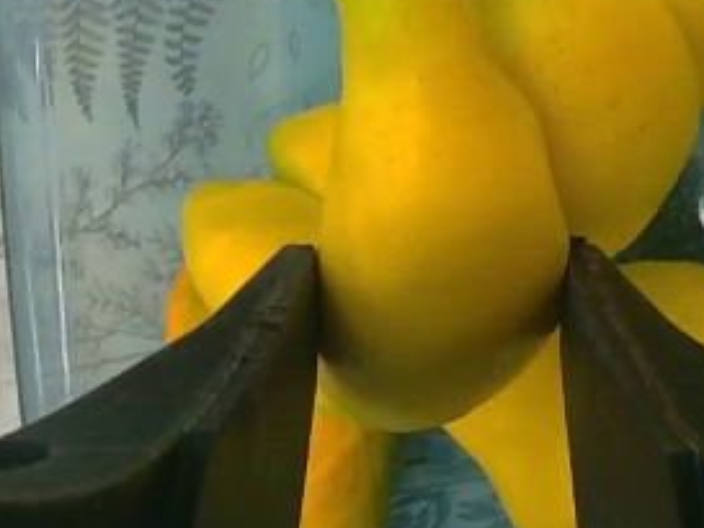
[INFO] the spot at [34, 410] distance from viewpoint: 27 cm
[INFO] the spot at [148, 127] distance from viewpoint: 33 cm
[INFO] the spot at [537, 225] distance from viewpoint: 13 cm
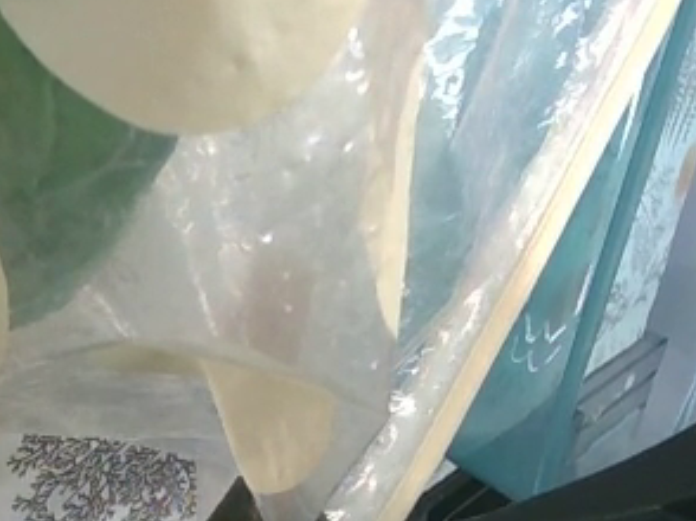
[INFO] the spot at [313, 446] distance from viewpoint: 13 cm
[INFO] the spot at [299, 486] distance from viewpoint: 12 cm
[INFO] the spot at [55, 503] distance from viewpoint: 21 cm
